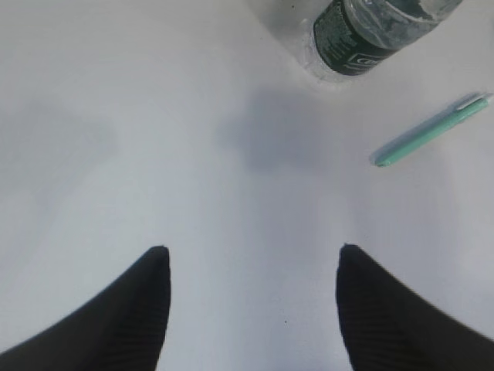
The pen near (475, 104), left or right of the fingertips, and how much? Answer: Right 19.9cm
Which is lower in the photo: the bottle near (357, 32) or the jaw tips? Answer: The jaw tips
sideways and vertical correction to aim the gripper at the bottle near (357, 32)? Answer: Right 6.7cm, up 6.9cm
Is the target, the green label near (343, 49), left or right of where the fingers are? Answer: Right
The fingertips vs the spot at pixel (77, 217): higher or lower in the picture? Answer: Lower
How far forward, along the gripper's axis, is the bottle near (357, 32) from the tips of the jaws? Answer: 16.0cm
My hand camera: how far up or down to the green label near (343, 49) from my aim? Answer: Up 5.7cm
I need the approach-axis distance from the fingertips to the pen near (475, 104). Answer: 23.9cm
